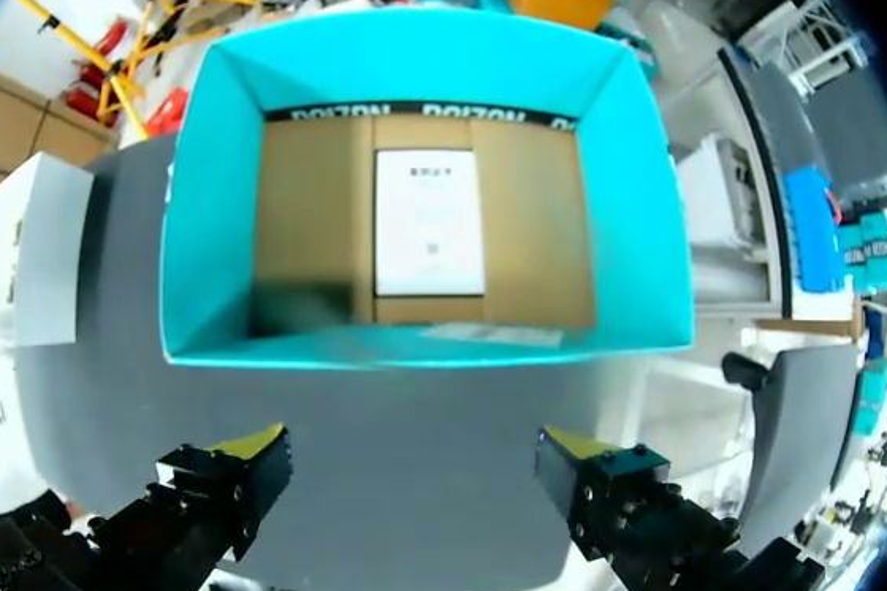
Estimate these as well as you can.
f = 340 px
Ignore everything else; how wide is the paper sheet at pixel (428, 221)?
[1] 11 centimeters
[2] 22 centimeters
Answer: 1
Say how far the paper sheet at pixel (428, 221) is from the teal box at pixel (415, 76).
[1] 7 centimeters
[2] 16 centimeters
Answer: 2
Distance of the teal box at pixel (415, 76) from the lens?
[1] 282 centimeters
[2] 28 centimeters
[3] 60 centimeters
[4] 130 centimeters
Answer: 2
